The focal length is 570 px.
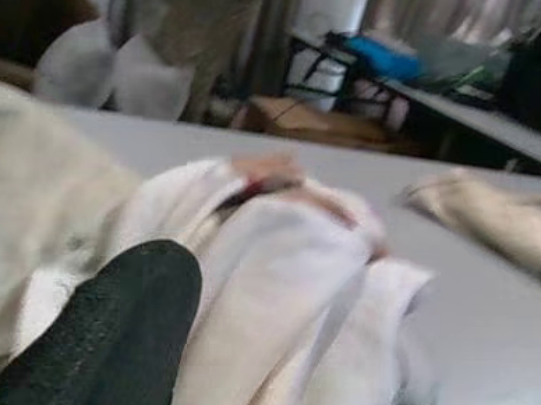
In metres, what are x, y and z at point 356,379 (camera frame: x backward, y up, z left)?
(-0.182, -0.058, -0.028)

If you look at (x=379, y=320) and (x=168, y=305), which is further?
(x=379, y=320)

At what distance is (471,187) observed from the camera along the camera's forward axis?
2.112 feet

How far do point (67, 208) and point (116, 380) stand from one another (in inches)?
9.62

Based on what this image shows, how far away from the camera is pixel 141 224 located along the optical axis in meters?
0.26

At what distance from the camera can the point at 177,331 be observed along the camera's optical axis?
0.308ft

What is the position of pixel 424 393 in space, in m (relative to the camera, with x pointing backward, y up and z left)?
(-0.250, -0.088, -0.070)

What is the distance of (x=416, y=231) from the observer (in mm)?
569

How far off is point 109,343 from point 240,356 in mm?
115

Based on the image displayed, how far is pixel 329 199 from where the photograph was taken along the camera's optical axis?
0.893 feet

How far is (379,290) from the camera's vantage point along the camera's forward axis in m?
0.22

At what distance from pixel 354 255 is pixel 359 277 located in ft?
0.04

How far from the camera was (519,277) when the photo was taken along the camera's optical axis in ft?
1.74

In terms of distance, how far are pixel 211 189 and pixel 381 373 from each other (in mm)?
123

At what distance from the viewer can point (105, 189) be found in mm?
323

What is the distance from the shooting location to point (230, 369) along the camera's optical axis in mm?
175

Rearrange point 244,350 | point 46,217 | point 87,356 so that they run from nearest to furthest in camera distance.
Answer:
point 87,356, point 244,350, point 46,217

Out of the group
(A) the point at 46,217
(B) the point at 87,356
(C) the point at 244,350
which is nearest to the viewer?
(B) the point at 87,356

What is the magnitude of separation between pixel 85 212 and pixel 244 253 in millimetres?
129

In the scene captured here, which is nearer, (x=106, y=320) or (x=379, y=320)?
(x=106, y=320)

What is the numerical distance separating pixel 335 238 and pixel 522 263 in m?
0.41

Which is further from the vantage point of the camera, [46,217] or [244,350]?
[46,217]

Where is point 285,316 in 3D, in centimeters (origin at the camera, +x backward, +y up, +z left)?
(-18.9, -3.9, -0.5)
